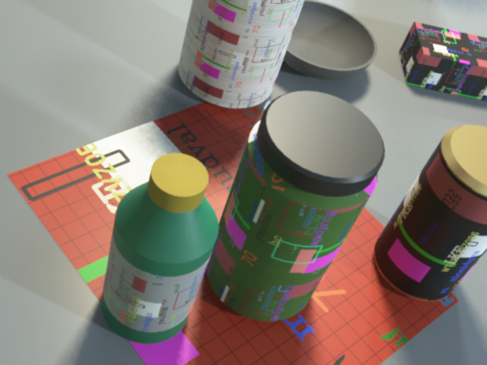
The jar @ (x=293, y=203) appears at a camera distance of 0.361 m.
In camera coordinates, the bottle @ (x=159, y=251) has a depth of 0.355 m.
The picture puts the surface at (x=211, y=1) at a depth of 0.516 m.
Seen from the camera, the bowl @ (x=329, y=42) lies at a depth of 0.681 m.
